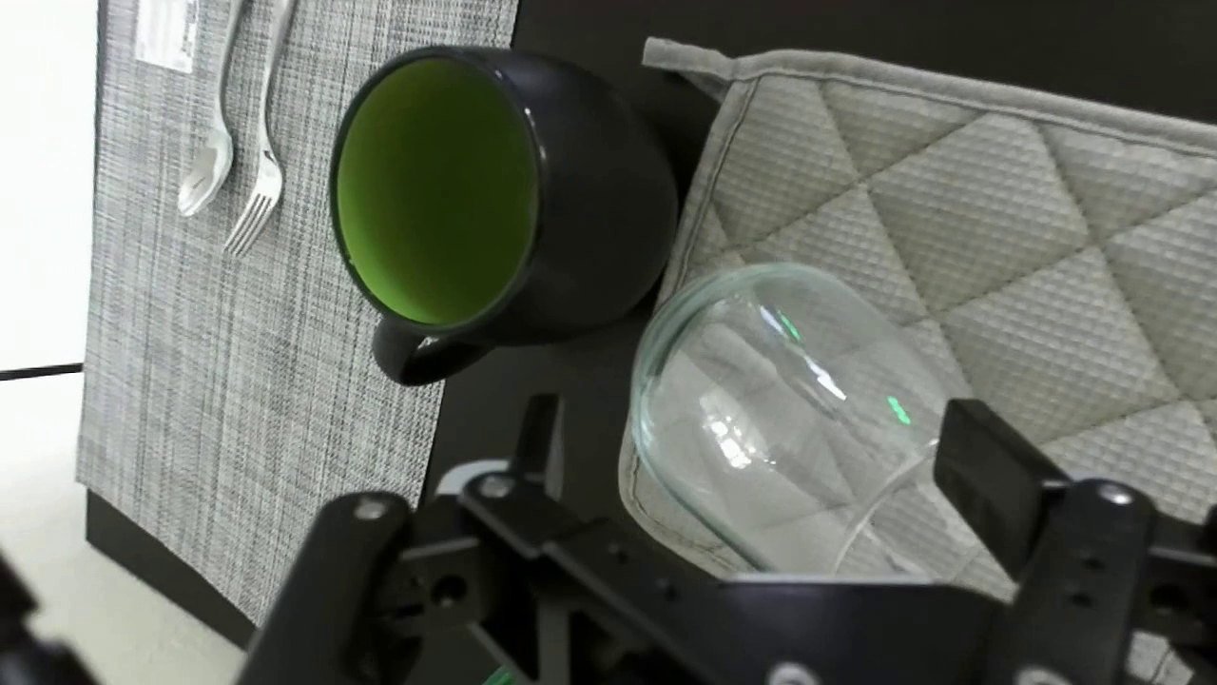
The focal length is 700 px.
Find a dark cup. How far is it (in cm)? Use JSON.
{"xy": [598, 199], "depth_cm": 21.4}
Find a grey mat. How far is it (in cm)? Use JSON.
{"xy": [999, 210], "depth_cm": 23.2}
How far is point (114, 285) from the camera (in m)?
0.500
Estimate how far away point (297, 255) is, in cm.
40.5
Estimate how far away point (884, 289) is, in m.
0.252
